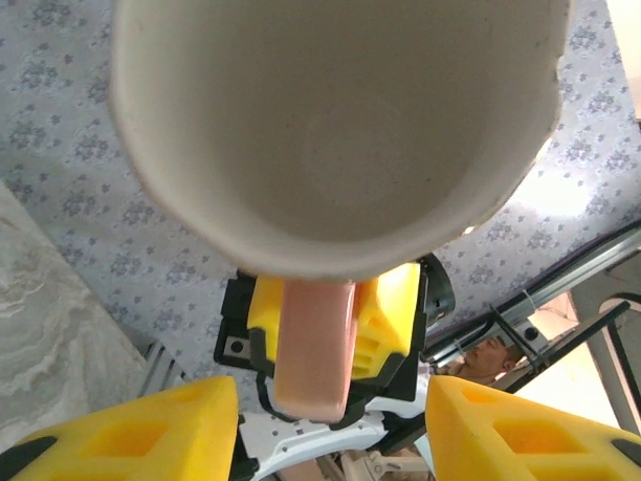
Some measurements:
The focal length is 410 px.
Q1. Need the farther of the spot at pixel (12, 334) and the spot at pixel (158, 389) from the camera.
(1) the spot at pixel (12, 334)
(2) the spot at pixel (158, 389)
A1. 2

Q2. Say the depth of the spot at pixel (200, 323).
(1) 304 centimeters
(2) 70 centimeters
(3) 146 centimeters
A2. 2

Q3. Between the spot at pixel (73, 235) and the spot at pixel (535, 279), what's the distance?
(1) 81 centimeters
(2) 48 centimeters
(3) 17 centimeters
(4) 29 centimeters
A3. 1

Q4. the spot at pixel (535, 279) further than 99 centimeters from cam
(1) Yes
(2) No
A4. 2

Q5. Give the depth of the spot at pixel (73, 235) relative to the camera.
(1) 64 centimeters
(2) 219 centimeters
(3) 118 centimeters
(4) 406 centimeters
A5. 1

